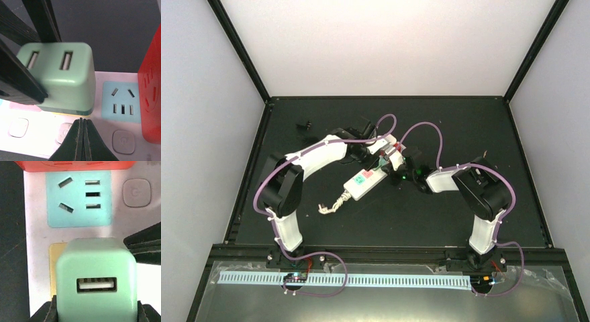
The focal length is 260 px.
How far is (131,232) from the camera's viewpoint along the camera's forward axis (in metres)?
0.14

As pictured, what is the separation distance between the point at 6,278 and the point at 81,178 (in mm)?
81

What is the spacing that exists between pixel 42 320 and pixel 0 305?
3.90 inches

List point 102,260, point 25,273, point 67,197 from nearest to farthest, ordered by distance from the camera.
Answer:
point 102,260 < point 67,197 < point 25,273

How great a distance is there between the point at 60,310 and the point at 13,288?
9.4 cm

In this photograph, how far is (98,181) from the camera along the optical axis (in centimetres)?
13.5

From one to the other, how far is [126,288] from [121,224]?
60 millimetres

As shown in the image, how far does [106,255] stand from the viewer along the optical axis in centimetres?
8.1

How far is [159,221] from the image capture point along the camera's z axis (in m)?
0.14

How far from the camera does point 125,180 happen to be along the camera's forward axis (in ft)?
0.44

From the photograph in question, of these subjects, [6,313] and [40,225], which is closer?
[40,225]

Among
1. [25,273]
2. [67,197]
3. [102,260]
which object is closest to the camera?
[102,260]

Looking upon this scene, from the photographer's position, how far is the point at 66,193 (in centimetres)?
13.4

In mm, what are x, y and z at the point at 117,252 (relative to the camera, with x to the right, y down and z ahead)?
(12, 3, 81)

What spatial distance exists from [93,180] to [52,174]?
0.02m

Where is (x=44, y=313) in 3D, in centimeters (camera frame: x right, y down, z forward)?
(-1.2, 2.3, 8.5)

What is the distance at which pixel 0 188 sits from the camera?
16.3 centimetres

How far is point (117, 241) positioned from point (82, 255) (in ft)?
0.09

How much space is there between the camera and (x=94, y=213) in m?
0.14

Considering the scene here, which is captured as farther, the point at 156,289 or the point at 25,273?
the point at 25,273

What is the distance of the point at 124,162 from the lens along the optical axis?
0.377ft

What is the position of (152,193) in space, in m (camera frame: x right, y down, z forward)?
(0.038, -0.026, 0.135)
